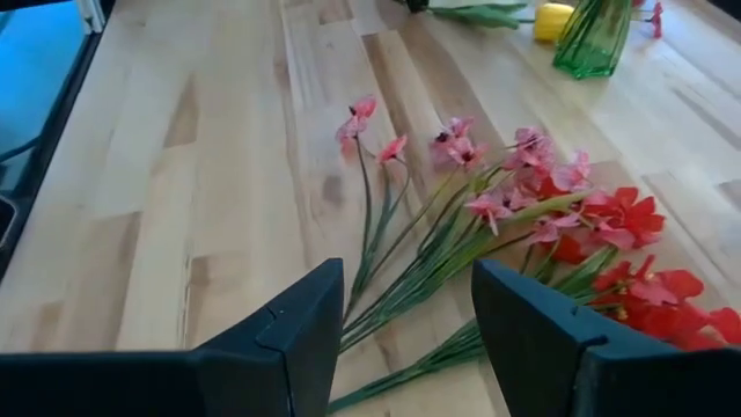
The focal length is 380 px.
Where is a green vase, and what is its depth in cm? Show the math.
Pixel: (595, 33)
Edges: (565, 28), (624, 45)
Size in pixels = √((624 − 565)² + (45 − 28)²) = 61 px
Physical size ≈ 5.5 cm
Distance from the camera = focal length × physical size ÷ size in pixels = 380 × 5.5 ÷ 61 = 34.3 cm
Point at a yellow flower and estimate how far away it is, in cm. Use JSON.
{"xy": [557, 19], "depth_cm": 39.3}
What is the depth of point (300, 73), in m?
0.402
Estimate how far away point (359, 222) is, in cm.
28.6
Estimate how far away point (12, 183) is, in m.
0.322
